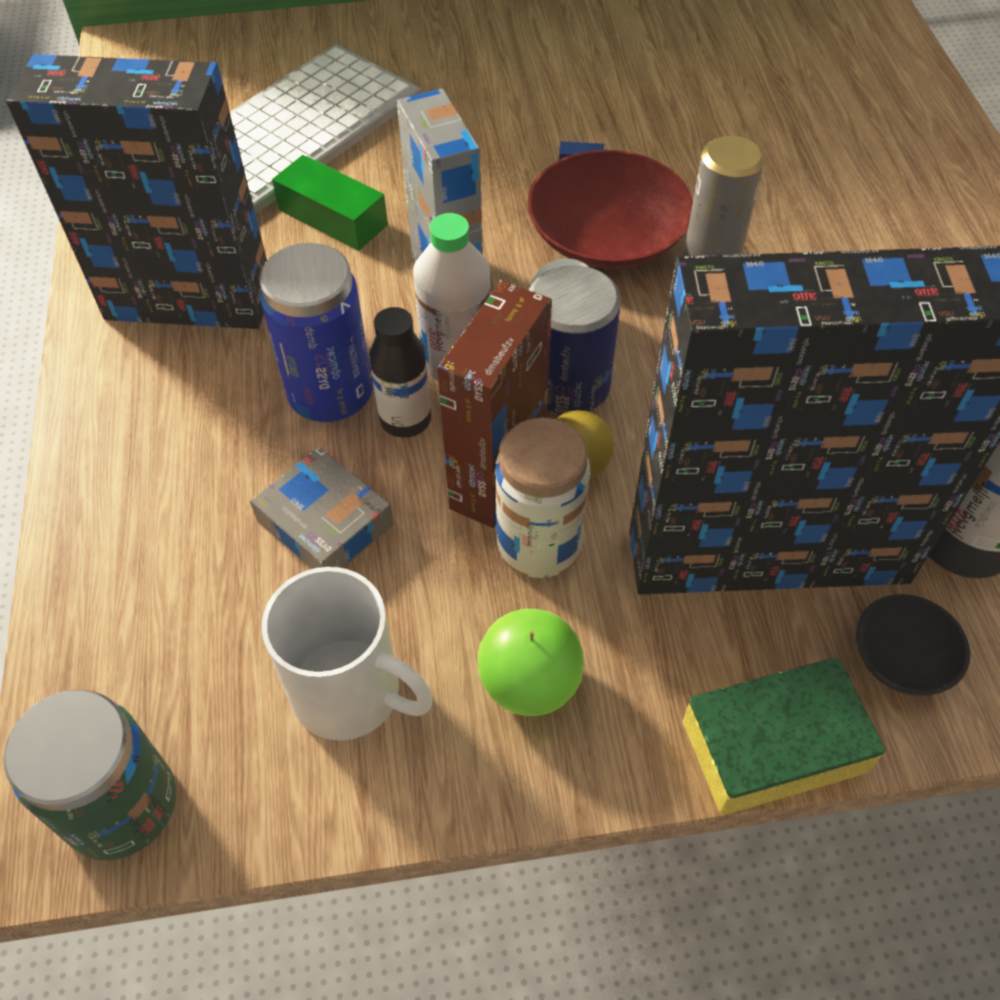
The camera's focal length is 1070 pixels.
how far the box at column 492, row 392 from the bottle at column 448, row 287 That's roughly 6.5in.
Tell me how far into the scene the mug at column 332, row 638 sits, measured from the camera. I'd estimate 30.8in.
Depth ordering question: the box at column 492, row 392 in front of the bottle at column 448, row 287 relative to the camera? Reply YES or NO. YES.
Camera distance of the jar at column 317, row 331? About 32.0in.
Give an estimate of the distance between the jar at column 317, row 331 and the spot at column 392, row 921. About 33.0in, straight-line.
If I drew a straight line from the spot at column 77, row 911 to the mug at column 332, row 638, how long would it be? Estimated: 9.5in.
